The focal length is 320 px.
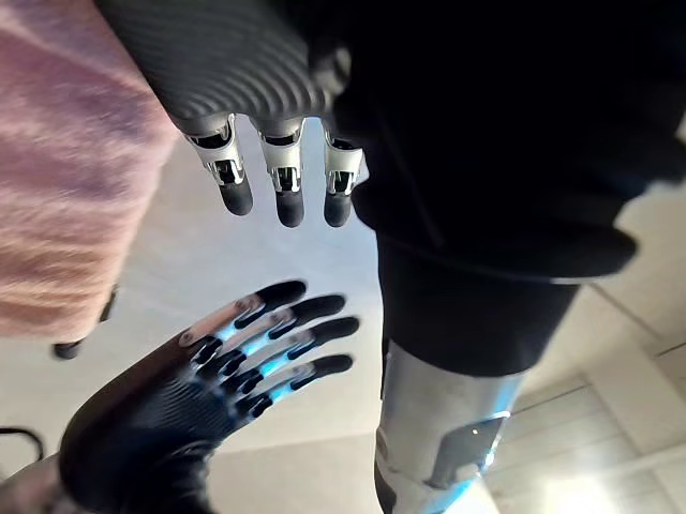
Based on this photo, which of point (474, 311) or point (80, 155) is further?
point (80, 155)

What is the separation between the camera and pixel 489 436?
8.5 centimetres

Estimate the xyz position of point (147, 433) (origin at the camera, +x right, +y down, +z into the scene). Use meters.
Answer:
(-0.080, 0.066, 0.126)

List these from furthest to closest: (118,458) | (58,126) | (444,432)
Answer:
(58,126)
(118,458)
(444,432)

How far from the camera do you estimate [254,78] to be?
0.07 metres

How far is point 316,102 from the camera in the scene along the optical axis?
2.68 inches

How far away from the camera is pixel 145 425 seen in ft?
0.41

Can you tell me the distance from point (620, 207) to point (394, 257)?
4.3cm

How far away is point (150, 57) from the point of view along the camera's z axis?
2.44 inches

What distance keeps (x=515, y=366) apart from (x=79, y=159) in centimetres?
21.5

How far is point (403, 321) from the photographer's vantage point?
75 mm

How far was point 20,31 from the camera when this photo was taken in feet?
0.39

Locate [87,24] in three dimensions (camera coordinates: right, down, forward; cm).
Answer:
(-10.3, -9.5, 12.2)

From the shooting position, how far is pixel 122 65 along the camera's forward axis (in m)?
0.14

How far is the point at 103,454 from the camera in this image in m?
0.12

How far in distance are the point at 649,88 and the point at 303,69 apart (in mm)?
57

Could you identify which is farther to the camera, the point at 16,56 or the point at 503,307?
the point at 16,56

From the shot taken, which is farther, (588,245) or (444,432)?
(444,432)

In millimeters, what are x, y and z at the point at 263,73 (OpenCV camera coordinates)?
(-18, -39, 64)

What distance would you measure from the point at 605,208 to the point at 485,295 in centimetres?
2.6

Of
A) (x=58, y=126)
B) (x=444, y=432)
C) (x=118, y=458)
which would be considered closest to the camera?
(x=444, y=432)

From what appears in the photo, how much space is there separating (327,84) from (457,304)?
0.05 m

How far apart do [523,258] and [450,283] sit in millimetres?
14
